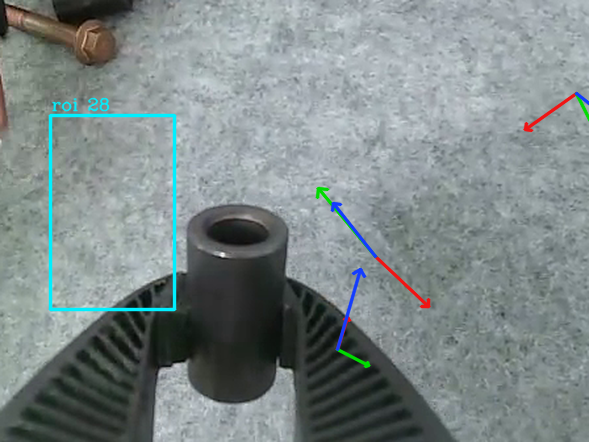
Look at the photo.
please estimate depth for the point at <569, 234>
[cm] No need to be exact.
22 centimeters

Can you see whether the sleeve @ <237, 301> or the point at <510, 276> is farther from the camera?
the point at <510, 276>

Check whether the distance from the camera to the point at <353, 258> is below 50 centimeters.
yes

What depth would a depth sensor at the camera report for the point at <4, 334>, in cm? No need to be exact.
23 centimeters

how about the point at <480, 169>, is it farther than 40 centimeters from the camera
no

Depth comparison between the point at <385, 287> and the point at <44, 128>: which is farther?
the point at <44, 128>

